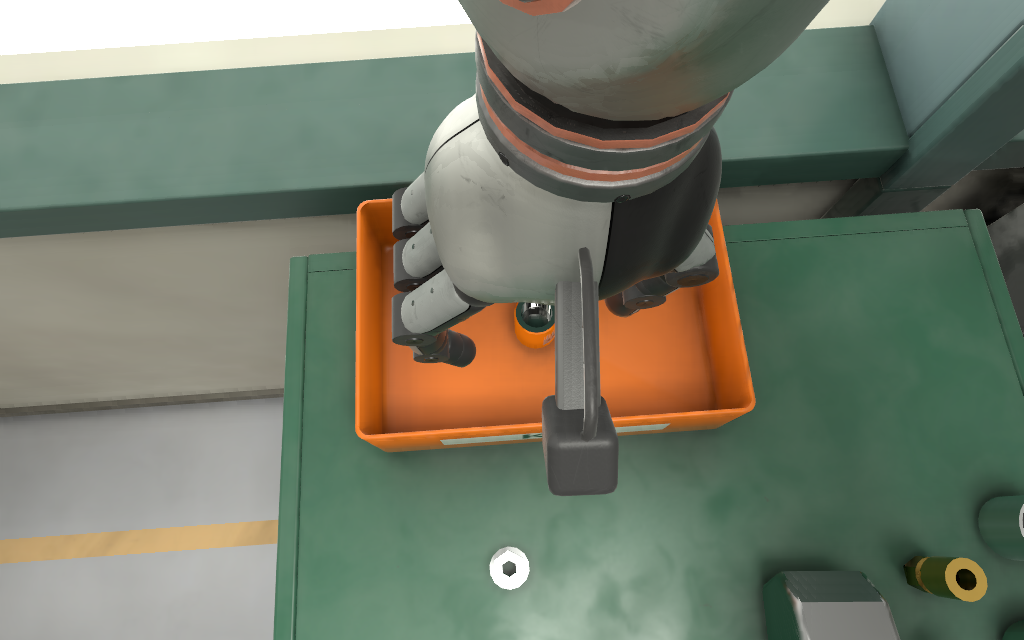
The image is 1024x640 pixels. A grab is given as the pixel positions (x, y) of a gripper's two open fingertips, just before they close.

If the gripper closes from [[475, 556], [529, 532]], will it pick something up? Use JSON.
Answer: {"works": false, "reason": "slips"}

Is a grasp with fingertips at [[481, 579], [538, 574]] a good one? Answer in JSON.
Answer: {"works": true}

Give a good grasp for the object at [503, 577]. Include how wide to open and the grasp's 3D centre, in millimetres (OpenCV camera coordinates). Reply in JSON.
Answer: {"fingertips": [[476, 557], [540, 580]], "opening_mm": 44, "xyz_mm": [-2, 163, 413]}

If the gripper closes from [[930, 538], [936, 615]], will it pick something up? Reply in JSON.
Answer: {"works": true}

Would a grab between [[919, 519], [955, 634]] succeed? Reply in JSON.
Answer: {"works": true}

